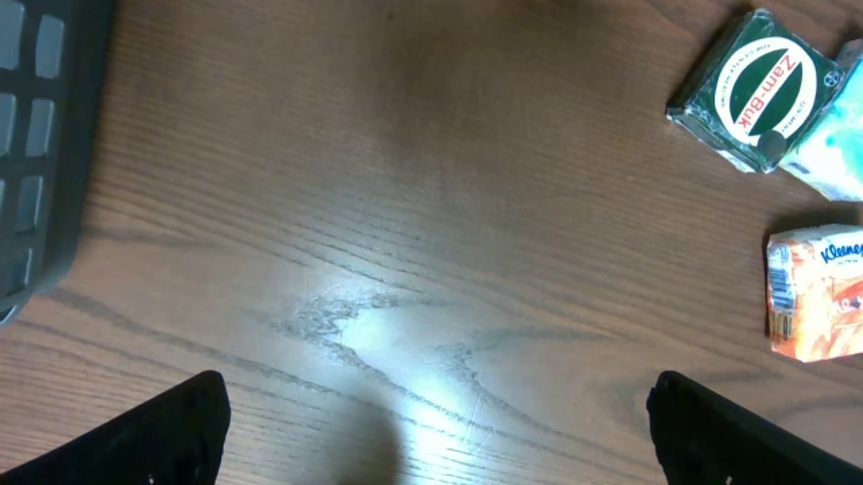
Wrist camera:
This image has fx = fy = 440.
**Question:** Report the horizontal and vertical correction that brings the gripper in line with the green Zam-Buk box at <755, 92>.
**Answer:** Move the gripper 172 millimetres to the right and 43 millimetres up.

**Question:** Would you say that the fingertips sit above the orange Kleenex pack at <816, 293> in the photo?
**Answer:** No.

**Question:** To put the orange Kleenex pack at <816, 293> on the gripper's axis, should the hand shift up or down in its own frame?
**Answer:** In the end effector's frame, pointing straight at the orange Kleenex pack at <816, 293> requires the gripper to move down.

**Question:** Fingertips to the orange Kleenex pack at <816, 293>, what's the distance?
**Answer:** Around 267 millimetres, I'd say.

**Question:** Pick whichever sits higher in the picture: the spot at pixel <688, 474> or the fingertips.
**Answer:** The fingertips are higher in the picture.

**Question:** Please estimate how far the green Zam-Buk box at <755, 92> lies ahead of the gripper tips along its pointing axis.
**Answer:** Roughly 173 millimetres ahead of the tips.

